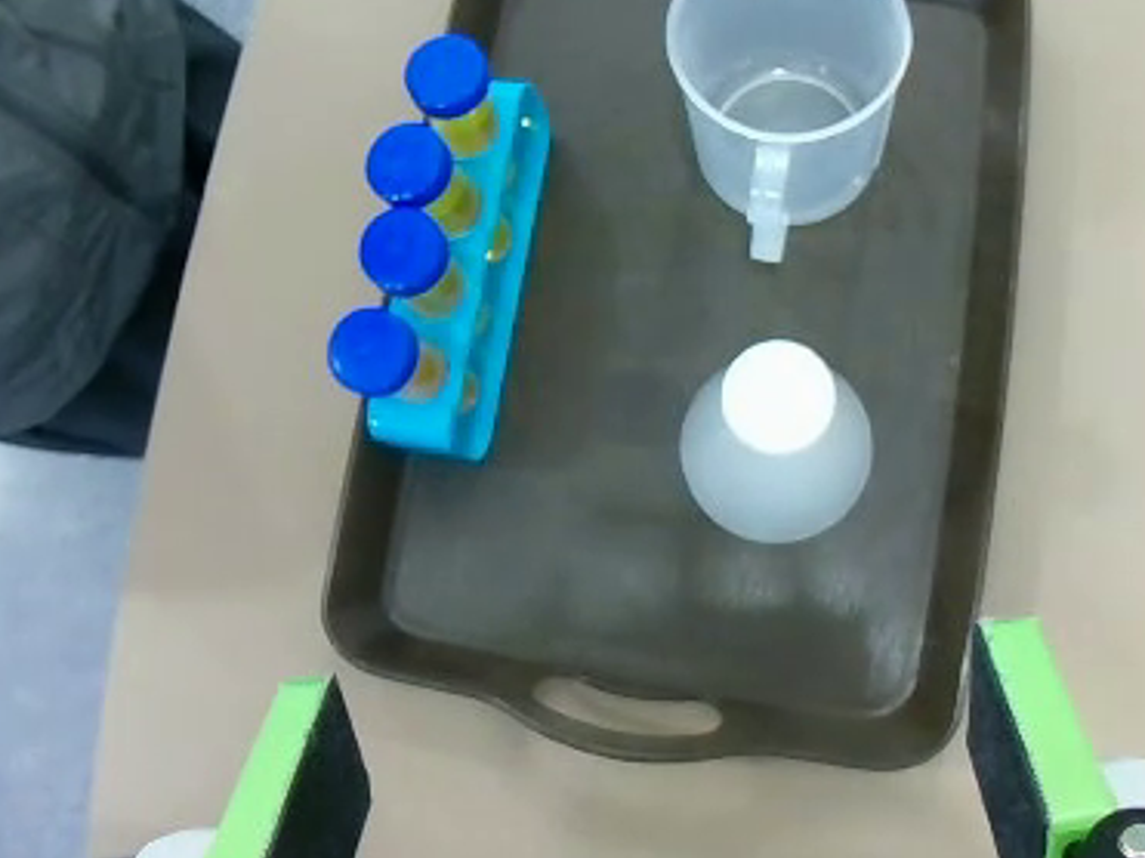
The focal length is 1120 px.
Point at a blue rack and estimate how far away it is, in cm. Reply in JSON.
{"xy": [449, 427], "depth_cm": 47.5}
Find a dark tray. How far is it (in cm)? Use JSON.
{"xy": [526, 572], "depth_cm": 51.1}
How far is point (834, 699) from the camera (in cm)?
47.4
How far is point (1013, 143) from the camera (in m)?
0.48
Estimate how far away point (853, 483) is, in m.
0.46
